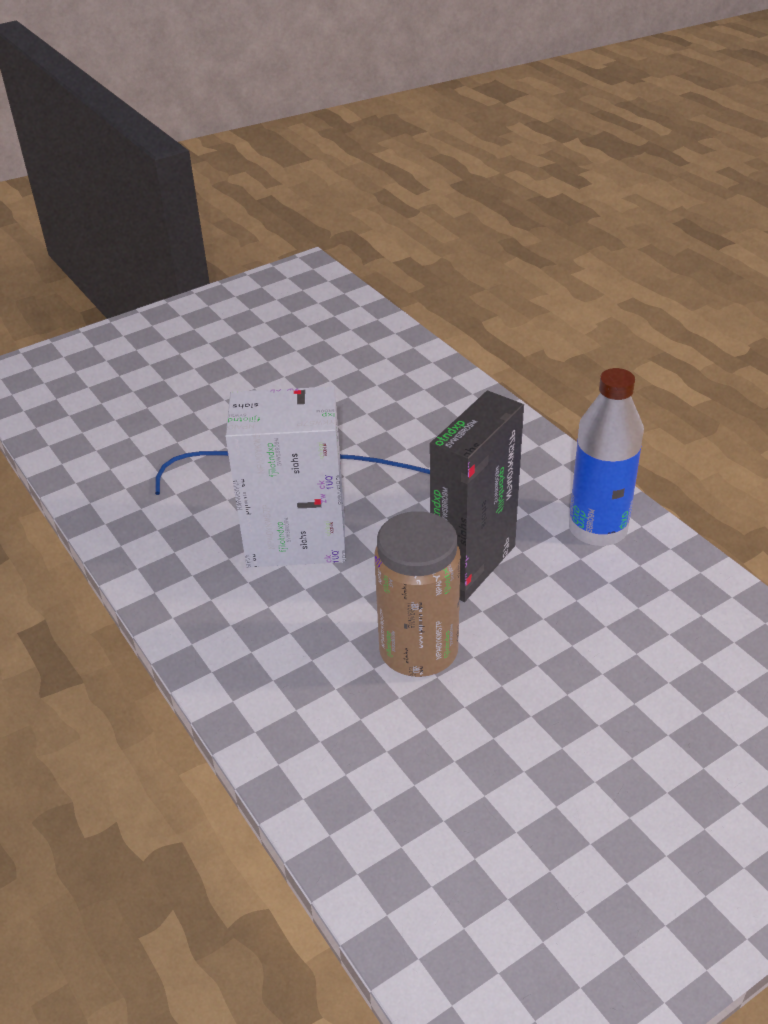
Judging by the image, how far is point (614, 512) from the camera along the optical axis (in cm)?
103.7

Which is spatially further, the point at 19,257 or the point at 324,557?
the point at 19,257

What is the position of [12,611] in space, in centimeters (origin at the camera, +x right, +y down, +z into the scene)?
(-63.7, 17.1, 190.1)

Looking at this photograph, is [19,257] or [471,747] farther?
[19,257]

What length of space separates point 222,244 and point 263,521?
198.8 cm

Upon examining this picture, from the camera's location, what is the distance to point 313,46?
336.3 centimetres

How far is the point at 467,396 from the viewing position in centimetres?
125.3

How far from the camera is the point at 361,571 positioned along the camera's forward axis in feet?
3.440

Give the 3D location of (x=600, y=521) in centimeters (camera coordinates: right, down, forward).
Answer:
(20.4, 0.9, 104.3)

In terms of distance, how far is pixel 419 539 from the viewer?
0.879 metres

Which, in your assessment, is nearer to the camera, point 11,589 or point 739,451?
point 11,589

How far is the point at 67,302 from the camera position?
8.739ft

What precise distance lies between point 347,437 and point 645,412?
3.979ft

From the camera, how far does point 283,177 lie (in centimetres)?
313.8

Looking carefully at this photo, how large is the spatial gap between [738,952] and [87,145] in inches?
76.89

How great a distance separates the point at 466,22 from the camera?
3.546 m

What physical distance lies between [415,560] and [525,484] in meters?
0.307
